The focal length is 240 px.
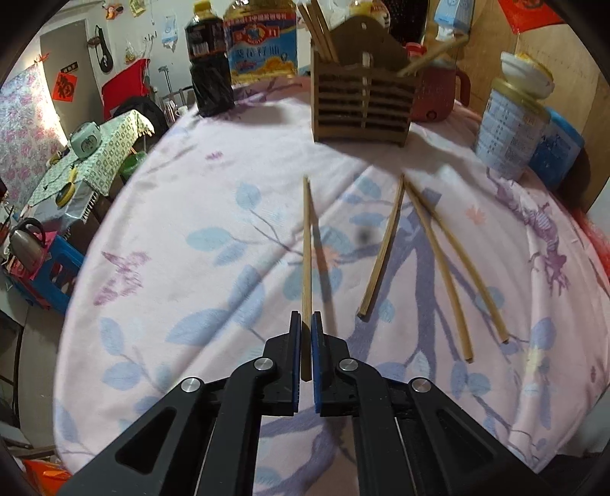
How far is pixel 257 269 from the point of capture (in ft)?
0.61

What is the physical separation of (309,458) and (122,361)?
6.23 inches

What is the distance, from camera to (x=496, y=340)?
0.15 m

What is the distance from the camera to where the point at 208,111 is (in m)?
0.38

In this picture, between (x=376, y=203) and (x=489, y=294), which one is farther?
(x=376, y=203)

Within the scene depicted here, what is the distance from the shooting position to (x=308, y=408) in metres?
0.13

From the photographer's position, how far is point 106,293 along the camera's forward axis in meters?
0.17

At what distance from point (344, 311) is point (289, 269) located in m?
0.05

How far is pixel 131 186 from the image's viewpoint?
0.24 metres

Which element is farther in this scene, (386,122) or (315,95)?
(386,122)

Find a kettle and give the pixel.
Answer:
[27,244]

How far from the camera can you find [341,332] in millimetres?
159

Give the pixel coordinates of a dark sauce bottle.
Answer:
(209, 61)

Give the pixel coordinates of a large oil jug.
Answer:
[261,42]

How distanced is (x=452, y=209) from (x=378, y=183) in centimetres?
9.6

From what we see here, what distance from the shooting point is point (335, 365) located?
7.9 cm

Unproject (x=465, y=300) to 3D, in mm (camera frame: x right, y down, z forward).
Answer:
(141, 36, 171)

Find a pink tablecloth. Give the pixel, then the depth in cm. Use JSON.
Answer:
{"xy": [198, 214], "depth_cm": 22.2}

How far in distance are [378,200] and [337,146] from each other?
11.8 cm

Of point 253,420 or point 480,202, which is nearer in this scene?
point 253,420

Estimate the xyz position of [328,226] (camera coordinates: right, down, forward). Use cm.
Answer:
(2.0, -3.1, 21.4)
